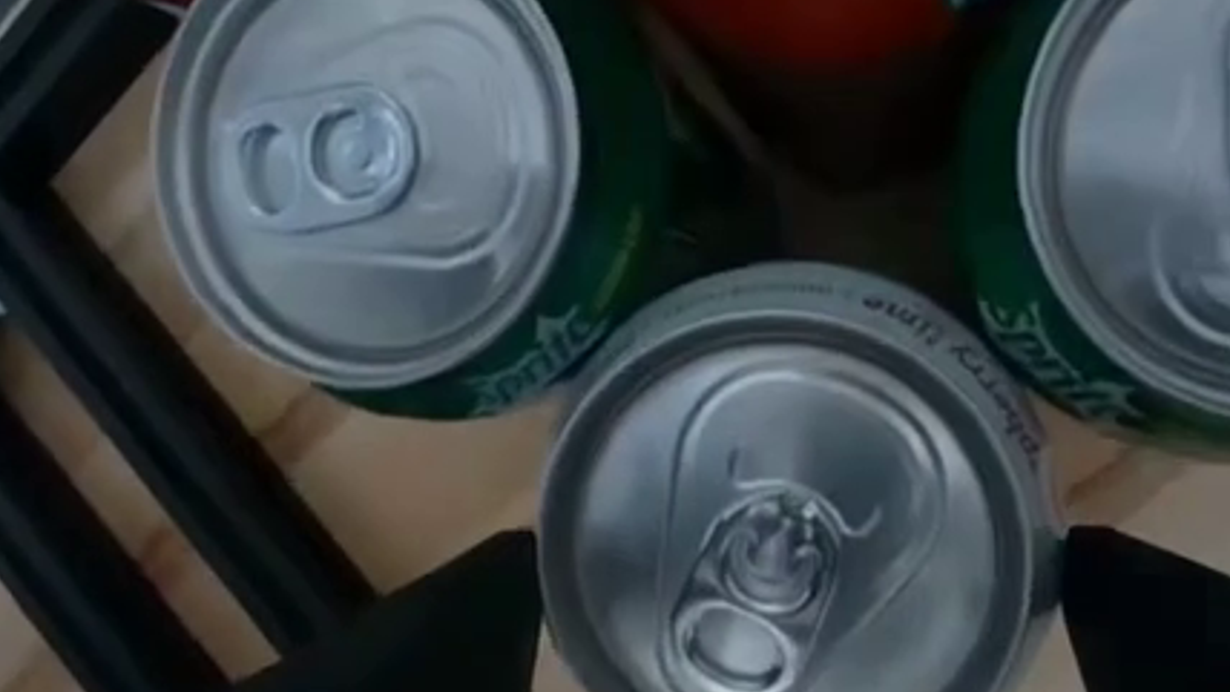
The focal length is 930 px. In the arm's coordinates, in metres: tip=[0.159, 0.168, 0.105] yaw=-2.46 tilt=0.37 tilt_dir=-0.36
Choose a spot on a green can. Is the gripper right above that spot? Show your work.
Green can: pixel (423, 153)
Spot straight below the gripper: (794, 574)
Offset right in the image ~ -0.041 m
Offset up in the image ~ 0.048 m
Image right, in the arm's axes = (cos(yaw), sin(yaw)) = (cos(-2.46), sin(-2.46)) = (-0.777, -0.630)
Image up, in the arm's axes = (-sin(yaw), cos(yaw)) = (0.630, -0.777)
Move = offset right * image right + offset up * image up = -0.041 * (-0.777, -0.630) + 0.048 * (0.630, -0.777) = (0.062, -0.011) m
New position = tip + move = (0.159, 0.168) + (0.062, -0.011) = (0.221, 0.157) m
Length of the move = sqrt(0.062**2 + (-0.011)**2) = 0.063 m
Lined up (within 0.02 m)? 0.063 >= 0.02, so no
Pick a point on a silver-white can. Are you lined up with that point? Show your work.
Silver-white can: pixel (800, 515)
Spot straight below the gripper: (794, 574)
Offset right in the image ~ 0.002 m
Offset up in the image ~ 0.009 m
Image right, in the arm's axes = (cos(yaw), sin(yaw)) = (cos(-2.46), sin(-2.46)) = (-0.777, -0.630)
Image up, in the arm's axes = (-sin(yaw), cos(yaw)) = (0.630, -0.777)
Move = offset right * image right + offset up * image up = 0.002 * (-0.777, -0.630) + 0.009 * (0.630, -0.777) = (0.004, -0.008) m
New position = tip + move = (0.159, 0.168) + (0.004, -0.008) = (0.163, 0.160) m
Length of the move = sqrt(0.004**2 + (-0.008)**2) = 0.009 m
Lined up (within 0.02 m)? 0.009 < 0.02, so yes
